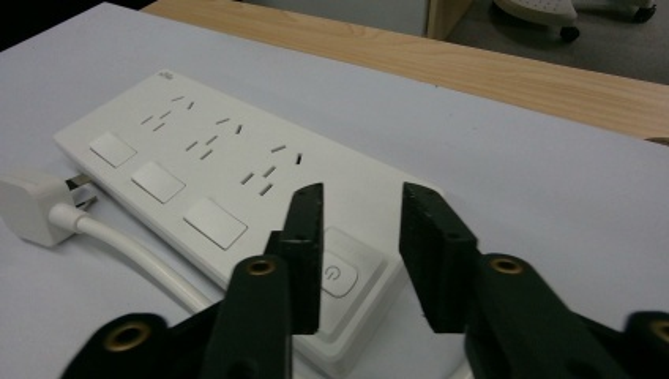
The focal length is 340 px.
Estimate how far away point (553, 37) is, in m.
1.389
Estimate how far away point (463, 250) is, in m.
0.072
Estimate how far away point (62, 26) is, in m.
0.372
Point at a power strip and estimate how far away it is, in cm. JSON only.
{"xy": [198, 160], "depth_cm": 17.7}
